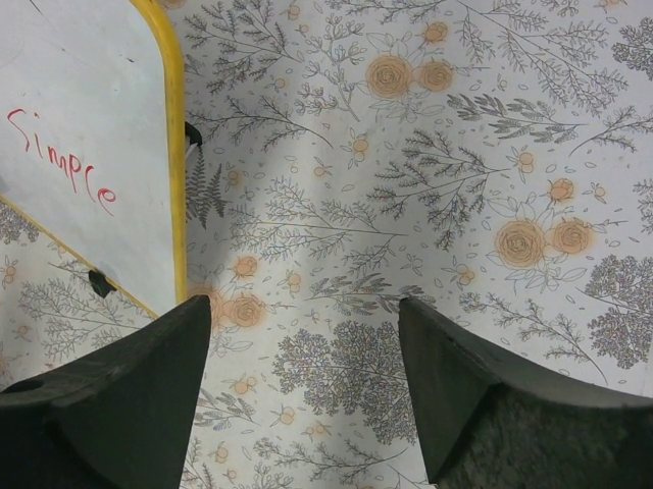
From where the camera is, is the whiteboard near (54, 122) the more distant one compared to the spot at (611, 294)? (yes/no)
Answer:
No.
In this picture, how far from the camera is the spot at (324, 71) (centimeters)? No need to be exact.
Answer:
I'd say 39 cm.
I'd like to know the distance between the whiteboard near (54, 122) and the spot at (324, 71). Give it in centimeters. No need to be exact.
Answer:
About 23 cm.
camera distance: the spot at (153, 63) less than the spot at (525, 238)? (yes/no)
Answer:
Yes.
